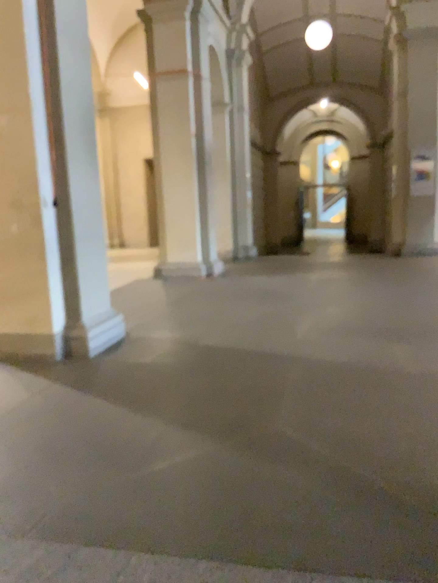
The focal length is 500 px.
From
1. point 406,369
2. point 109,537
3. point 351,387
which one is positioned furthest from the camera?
point 406,369

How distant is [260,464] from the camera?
7.23 ft

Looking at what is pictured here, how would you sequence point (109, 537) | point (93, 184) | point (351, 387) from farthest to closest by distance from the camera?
point (93, 184) → point (351, 387) → point (109, 537)

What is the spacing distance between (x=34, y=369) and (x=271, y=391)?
182cm

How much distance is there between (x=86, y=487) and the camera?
2.08 m

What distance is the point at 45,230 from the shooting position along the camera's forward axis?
3785 millimetres

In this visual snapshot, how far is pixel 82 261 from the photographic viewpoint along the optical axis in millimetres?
4043

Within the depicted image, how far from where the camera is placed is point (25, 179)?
12.4 ft

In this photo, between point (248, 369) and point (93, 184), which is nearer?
point (248, 369)

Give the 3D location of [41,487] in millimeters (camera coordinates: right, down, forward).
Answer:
(-748, 857, 2096)

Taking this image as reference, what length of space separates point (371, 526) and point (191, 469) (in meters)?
0.79

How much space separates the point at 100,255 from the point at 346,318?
7.78 feet

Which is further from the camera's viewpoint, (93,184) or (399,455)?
(93,184)

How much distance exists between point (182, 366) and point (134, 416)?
851 mm

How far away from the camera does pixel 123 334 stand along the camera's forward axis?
4.48m

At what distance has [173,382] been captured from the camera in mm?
3283

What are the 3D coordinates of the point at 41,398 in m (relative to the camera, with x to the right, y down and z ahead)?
(-1.11, 0.71, 3.11)

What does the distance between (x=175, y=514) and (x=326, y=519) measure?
1.83 ft

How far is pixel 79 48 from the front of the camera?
3910 mm

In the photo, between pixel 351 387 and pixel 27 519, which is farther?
pixel 351 387

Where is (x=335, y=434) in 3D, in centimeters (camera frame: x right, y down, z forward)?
(58, 74, 245)

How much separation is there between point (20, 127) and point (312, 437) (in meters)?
3.03

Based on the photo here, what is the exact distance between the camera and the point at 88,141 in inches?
160
